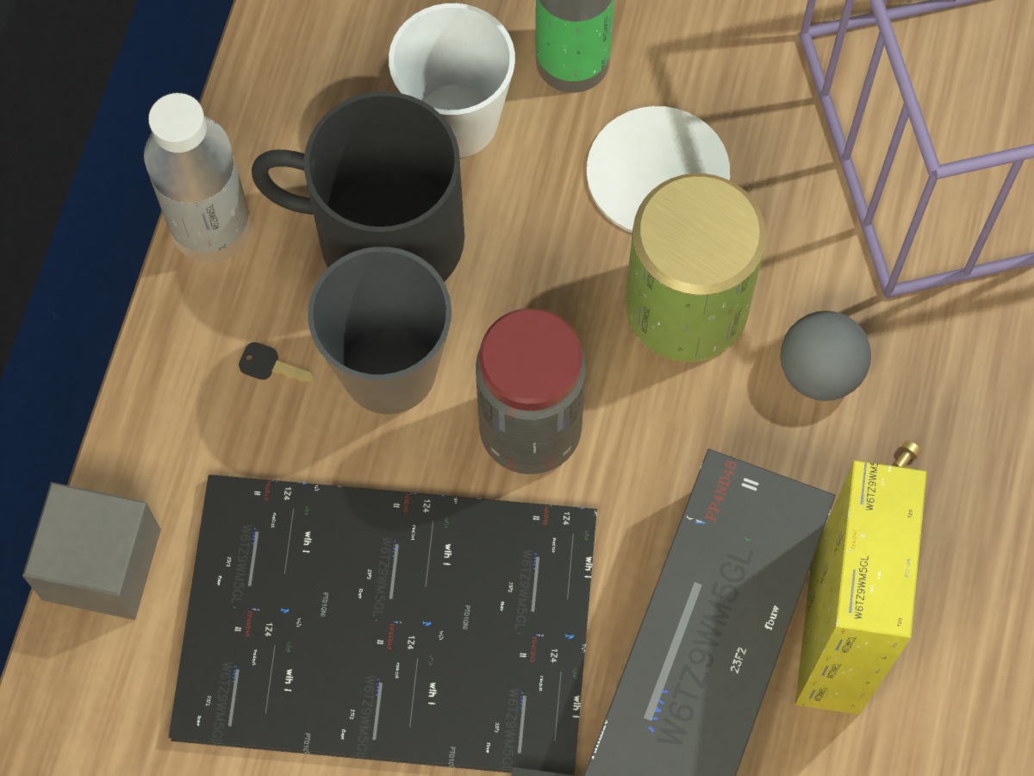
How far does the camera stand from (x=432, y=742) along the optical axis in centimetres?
121.3

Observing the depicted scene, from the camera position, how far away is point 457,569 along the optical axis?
1248 millimetres

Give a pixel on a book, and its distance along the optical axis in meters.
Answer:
(386, 626), 1.236 meters

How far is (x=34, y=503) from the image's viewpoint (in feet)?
6.385

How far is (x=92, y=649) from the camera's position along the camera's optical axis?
4.077ft

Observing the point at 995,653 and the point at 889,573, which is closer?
the point at 889,573

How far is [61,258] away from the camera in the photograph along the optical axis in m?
2.030

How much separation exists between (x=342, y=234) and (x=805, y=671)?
0.355 meters

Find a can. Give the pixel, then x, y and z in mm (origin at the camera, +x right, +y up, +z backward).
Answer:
(694,266), at (97, 67, -1204)

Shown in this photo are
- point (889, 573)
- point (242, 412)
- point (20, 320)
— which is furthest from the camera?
point (20, 320)

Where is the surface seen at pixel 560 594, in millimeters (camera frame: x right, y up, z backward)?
(25, -117, -1242)

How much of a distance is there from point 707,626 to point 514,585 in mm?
127

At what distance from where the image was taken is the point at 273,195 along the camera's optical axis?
1299 millimetres

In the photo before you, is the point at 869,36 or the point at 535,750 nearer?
the point at 535,750

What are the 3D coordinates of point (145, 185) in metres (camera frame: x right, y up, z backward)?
(-0.349, 0.190, -2.056)

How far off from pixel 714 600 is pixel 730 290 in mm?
171

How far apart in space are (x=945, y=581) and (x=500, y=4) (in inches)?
17.99

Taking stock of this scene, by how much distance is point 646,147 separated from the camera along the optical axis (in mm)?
1348

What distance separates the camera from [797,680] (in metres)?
1.234
